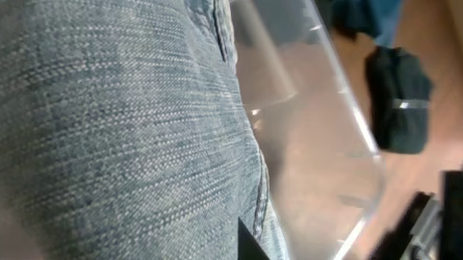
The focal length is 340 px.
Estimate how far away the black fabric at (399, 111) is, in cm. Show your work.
True size ≈ 16.2 cm
Edge pixels: (399, 48), (399, 152)
Apparent size = 152 - 48 = 104 px
Depth = focal length * true size / apparent size = 340 * 16.2 / 104 = 53.0 cm
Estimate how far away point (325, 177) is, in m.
0.435
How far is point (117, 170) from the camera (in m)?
0.064
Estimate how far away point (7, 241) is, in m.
0.237
